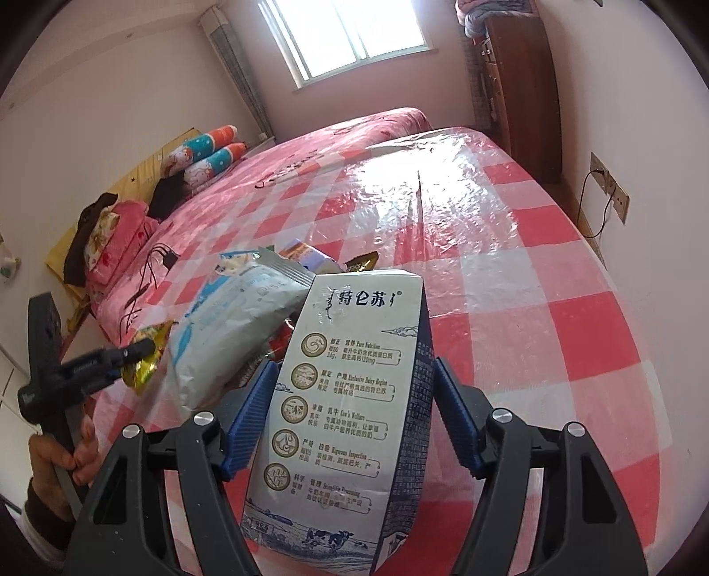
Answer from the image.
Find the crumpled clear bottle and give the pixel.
I don't see a crumpled clear bottle.
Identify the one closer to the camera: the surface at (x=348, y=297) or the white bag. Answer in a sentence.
The nearer one is the surface at (x=348, y=297).
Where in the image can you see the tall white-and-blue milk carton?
(x=350, y=398)
